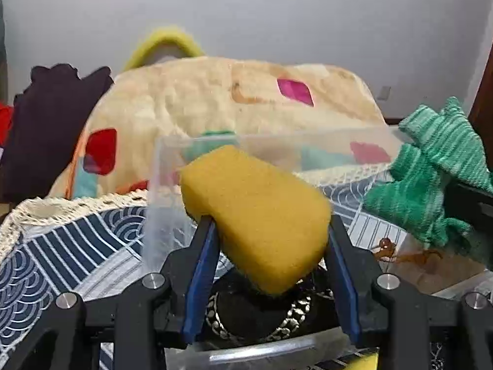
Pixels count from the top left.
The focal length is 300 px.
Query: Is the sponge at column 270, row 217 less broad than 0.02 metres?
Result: no
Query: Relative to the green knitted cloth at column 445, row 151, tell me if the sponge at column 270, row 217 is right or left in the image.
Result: left
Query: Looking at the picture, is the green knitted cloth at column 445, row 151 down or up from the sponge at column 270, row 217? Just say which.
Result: up
